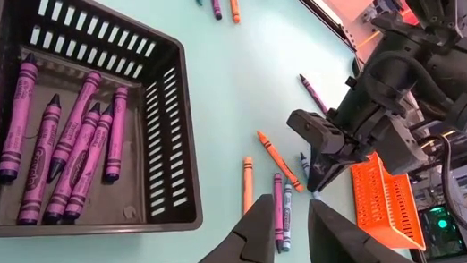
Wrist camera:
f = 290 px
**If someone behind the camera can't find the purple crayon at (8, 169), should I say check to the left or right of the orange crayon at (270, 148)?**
left

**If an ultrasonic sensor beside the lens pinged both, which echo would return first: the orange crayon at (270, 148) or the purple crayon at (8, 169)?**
the purple crayon

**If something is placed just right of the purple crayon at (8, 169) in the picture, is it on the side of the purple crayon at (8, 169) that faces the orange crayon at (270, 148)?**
yes

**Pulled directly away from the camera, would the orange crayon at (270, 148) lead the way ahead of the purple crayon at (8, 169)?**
yes

